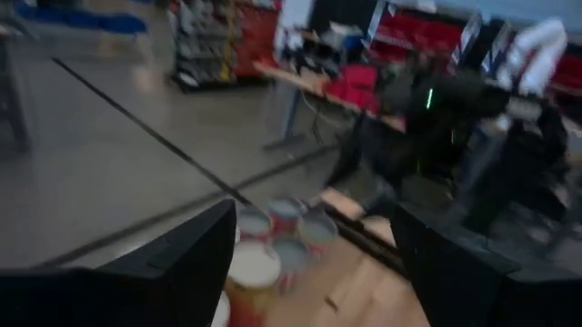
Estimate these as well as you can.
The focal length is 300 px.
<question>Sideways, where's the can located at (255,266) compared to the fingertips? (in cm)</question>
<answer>Left: 5.3 cm</answer>
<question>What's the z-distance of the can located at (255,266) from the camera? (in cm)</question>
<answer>34.1 cm</answer>
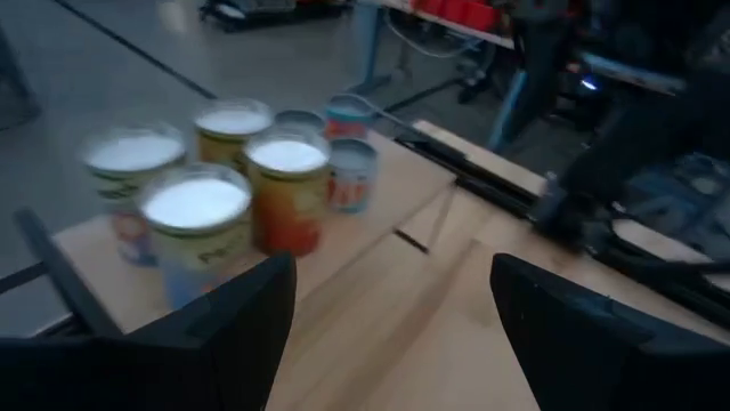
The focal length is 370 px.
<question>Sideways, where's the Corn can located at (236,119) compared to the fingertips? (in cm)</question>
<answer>Left: 12.6 cm</answer>
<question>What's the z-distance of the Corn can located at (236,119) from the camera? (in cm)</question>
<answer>32.5 cm</answer>
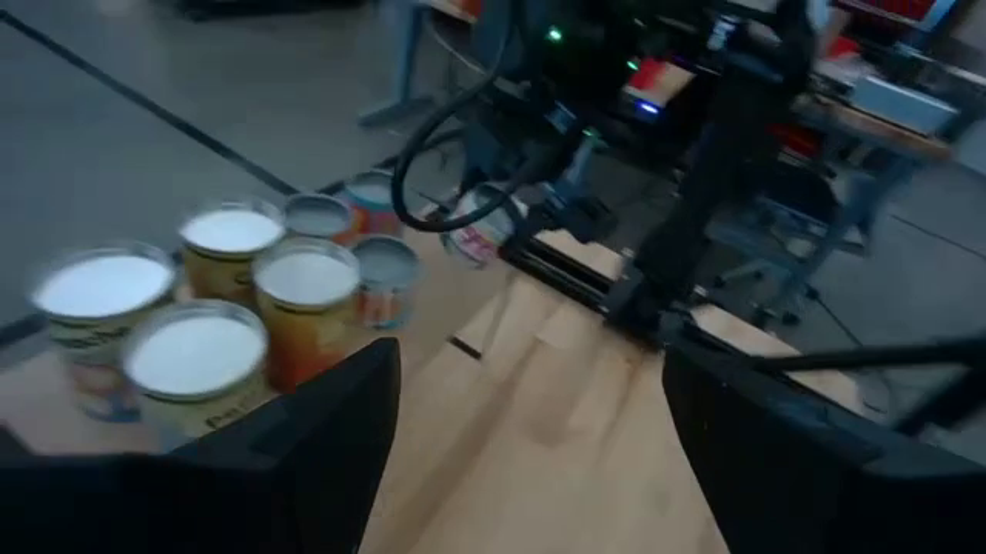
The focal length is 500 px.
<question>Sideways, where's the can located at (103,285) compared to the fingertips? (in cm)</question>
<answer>Left: 23.5 cm</answer>
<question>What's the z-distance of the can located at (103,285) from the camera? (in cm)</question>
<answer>28.2 cm</answer>
